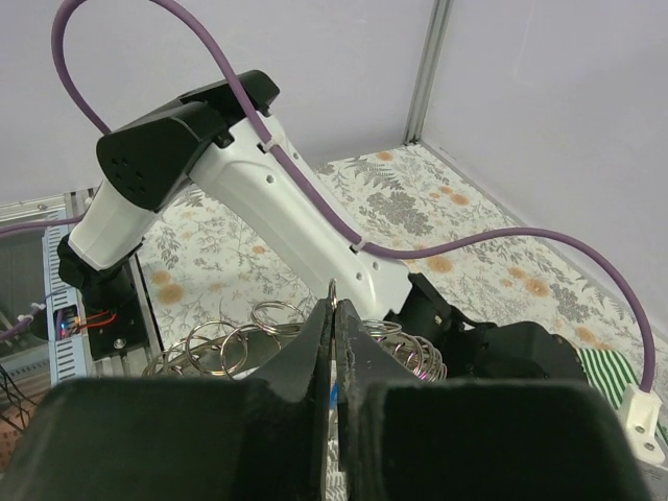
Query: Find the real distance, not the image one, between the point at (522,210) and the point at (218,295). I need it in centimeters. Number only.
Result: 64.1
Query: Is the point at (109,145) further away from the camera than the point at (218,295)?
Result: nope
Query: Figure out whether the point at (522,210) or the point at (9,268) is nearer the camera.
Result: point at (9,268)
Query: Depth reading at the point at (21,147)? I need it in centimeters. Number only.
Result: 68.3
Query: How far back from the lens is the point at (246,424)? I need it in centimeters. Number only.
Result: 3.2
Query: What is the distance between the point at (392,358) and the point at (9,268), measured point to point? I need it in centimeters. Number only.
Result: 78.0
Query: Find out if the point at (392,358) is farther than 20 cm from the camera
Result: nope
